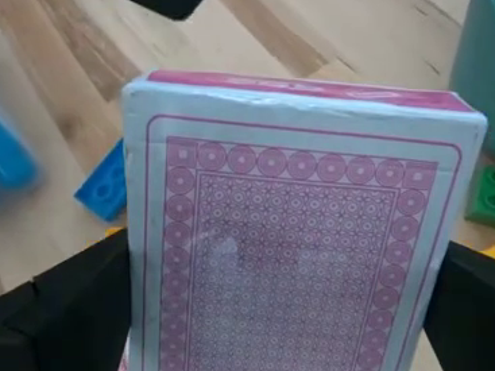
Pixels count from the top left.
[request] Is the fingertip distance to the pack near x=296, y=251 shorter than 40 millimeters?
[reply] Yep.
